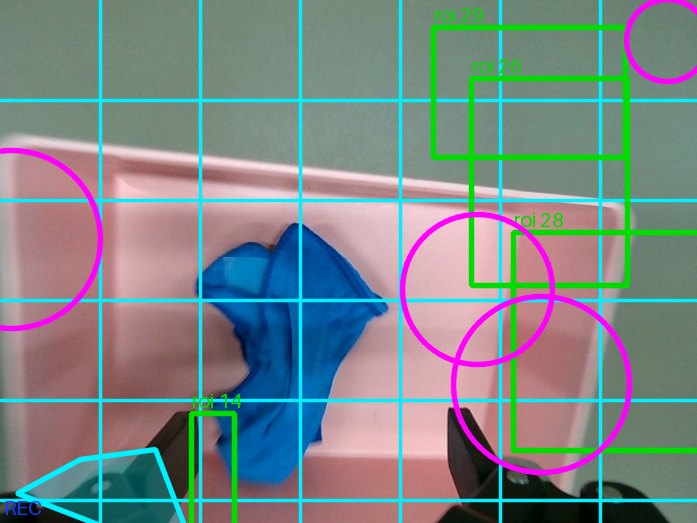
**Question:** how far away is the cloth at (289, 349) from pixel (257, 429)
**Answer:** 65 millimetres.

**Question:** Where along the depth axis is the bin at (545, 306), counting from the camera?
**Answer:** 291 millimetres.

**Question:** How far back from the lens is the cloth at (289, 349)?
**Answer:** 289 millimetres.

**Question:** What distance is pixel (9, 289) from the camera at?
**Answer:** 206 millimetres.

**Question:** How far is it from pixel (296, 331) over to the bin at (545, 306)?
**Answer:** 172 millimetres.

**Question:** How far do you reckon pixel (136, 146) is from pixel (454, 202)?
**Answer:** 229 millimetres.

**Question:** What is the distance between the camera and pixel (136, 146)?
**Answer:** 288 millimetres.

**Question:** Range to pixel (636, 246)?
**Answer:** 342 millimetres.

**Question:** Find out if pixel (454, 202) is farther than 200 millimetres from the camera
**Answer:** Yes.

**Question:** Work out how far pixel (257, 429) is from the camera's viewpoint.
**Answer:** 299 millimetres.

